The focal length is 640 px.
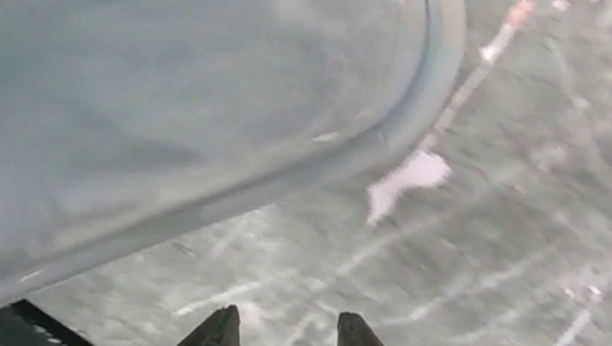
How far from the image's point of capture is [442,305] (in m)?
0.223

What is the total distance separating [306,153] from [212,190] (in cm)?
3.6

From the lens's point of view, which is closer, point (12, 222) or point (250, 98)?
point (250, 98)

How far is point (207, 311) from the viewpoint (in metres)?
0.237

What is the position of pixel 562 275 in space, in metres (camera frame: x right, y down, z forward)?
(0.088, 0.035, 0.216)

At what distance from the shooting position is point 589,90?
0.674ft

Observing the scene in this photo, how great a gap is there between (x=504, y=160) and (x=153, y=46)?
0.400ft

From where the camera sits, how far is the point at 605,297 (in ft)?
0.704

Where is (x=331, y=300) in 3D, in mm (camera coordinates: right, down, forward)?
(9, 46, 229)

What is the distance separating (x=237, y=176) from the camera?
221 mm

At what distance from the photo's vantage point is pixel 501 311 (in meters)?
0.220

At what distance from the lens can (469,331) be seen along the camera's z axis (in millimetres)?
223

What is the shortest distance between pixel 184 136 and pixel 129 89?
24 mm

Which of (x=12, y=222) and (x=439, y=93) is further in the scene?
(x=12, y=222)

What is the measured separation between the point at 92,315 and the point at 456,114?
0.154m

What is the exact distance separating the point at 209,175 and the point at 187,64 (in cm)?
3.7

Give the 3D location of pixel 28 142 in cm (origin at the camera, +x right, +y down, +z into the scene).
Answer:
(-9.9, -1.0, 23.1)

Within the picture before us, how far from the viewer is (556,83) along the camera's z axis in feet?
0.678

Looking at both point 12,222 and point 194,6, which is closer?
point 194,6

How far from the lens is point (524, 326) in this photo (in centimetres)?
22.0

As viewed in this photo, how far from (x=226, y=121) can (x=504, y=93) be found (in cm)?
9.1
